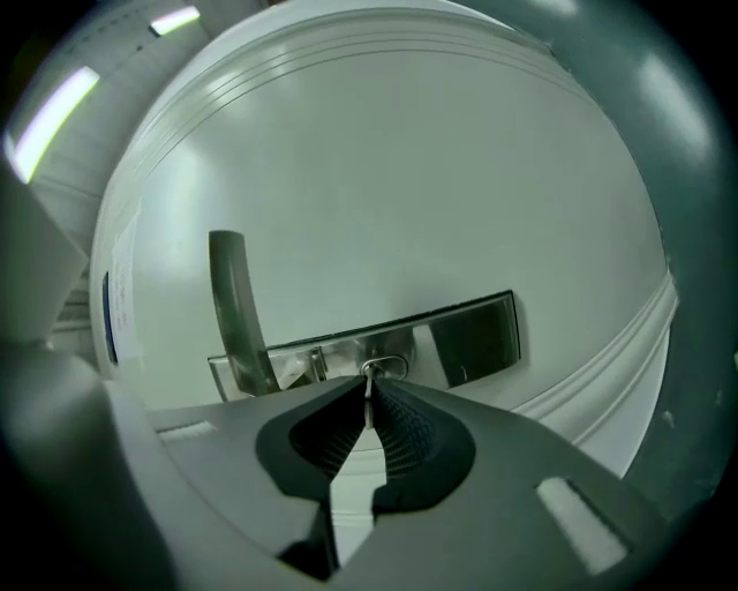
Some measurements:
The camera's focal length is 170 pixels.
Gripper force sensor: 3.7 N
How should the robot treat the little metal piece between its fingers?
Keep a firm, steady grip on it and line it up gently, without twisting hard, so it doesn't bend or slip.

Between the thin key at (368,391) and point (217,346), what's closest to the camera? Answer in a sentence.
It looks like the thin key at (368,391) is nearer.

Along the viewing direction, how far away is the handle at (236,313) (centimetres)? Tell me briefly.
Looks like 9.7 centimetres.

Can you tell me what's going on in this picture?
A gripper holds a small, thin metal object, apparently a key, up to the lock area of a metal plate with a lever on a pale door.

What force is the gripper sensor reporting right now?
The gripper force sensor reads 3.7 N.

